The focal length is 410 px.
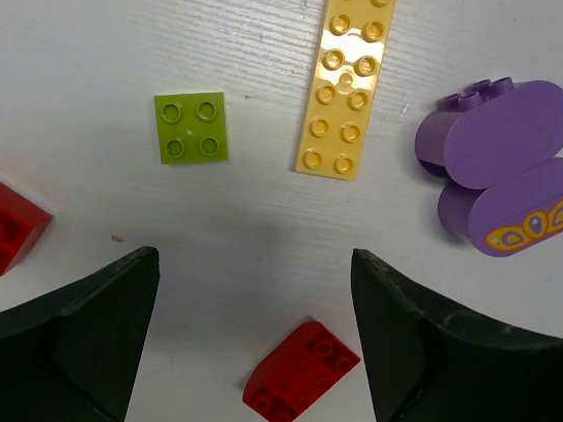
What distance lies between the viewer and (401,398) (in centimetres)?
9.2

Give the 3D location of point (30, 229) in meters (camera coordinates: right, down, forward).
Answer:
(-0.120, 0.009, 0.187)

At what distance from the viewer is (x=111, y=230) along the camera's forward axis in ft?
0.698

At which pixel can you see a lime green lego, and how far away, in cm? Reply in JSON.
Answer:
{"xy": [189, 127], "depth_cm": 18.5}

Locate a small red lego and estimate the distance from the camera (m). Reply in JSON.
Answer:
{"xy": [301, 374], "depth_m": 0.222}

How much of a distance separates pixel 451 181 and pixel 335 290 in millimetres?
88

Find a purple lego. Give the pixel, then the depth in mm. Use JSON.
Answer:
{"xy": [506, 165], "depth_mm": 191}

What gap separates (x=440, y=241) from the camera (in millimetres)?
232

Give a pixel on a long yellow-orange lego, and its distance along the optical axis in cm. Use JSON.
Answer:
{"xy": [347, 72], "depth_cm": 19.6}

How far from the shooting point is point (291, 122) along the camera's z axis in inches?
8.18

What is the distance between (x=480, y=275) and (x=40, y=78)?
0.260 m

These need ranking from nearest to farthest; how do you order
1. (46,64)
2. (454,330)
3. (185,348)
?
(454,330) < (46,64) < (185,348)

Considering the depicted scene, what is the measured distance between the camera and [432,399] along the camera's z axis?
0.248 ft

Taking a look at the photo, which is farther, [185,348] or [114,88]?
[185,348]

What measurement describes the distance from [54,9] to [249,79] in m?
0.097

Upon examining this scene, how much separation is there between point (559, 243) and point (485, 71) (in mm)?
111

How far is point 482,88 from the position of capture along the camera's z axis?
200 millimetres

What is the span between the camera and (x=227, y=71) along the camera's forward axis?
199 mm

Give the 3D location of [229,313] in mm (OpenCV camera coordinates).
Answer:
(-30, 59, 231)

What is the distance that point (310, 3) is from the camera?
19.5 cm
